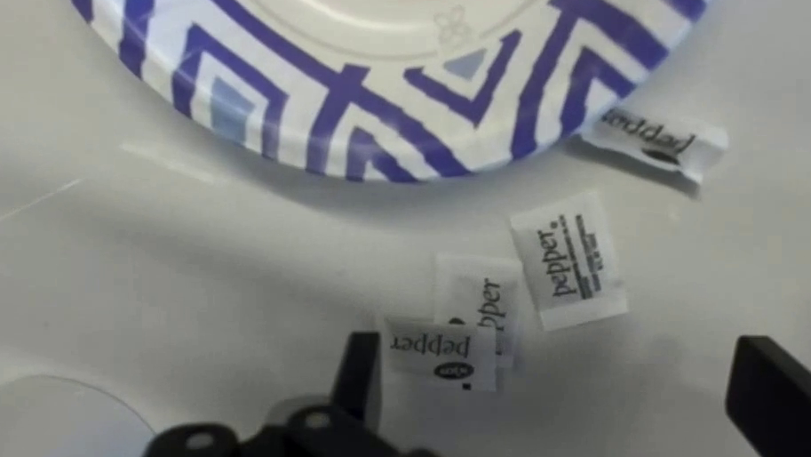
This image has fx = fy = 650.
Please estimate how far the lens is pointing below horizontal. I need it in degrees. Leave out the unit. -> 68
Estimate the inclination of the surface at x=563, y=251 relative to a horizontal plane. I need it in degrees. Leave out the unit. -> 1
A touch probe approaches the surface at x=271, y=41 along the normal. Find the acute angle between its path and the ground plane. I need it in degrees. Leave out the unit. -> 23
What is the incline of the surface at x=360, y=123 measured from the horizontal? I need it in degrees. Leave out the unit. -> 62
